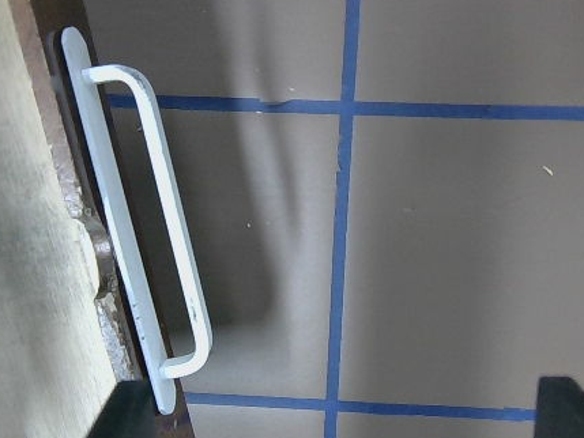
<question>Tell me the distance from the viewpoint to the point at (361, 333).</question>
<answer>49.9 cm</answer>
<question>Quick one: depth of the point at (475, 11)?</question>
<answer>44.1 cm</answer>
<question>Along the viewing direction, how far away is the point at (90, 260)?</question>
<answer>31.6 cm</answer>
